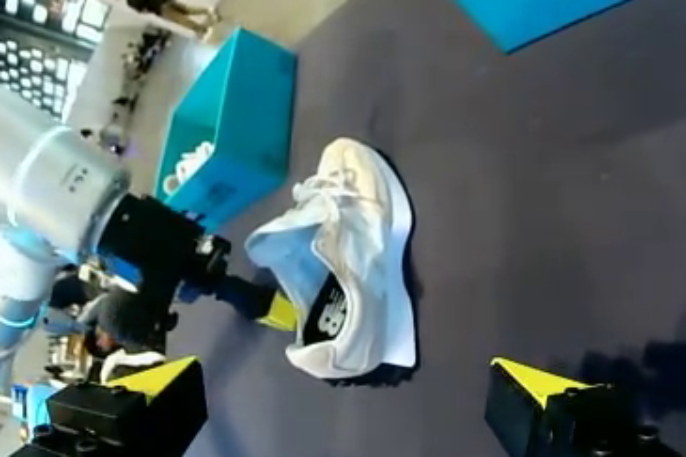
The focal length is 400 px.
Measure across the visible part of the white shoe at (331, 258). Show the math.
Real span ≈ 15.4 cm
Opposite edges: (252, 260), (403, 258)
Span in the image = sqrt((403 - 252)^2 + (260 - 258)^2) = 151 px
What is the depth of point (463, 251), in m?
0.373
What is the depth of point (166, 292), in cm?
28.6
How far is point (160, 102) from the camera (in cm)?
555.0
